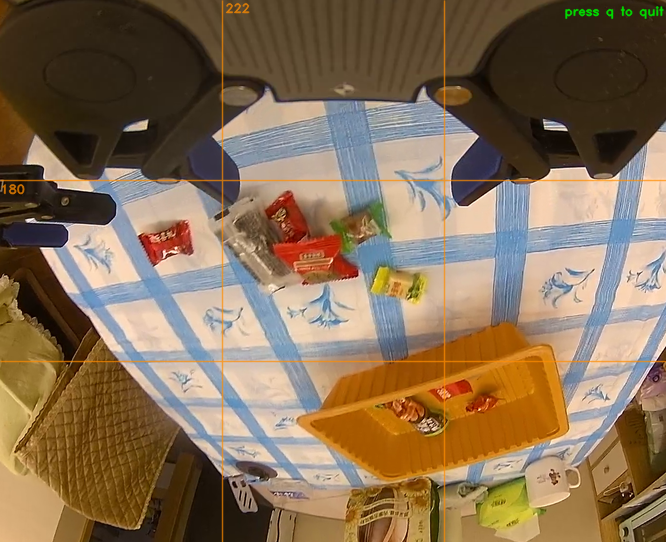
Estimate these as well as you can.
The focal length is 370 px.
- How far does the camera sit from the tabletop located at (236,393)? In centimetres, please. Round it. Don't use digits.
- forty-eight centimetres
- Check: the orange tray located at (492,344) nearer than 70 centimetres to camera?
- yep
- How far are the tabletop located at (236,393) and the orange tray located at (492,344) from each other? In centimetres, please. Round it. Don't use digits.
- thirty-four centimetres
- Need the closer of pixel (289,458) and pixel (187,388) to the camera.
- pixel (187,388)
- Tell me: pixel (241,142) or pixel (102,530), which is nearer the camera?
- pixel (241,142)
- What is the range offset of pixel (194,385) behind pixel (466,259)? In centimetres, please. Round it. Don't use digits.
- eighteen centimetres
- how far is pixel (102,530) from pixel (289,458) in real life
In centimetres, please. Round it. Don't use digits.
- four hundred thirty-nine centimetres
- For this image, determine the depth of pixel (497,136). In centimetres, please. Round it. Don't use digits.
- seven centimetres
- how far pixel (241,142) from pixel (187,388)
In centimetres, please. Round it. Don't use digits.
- thirty-eight centimetres
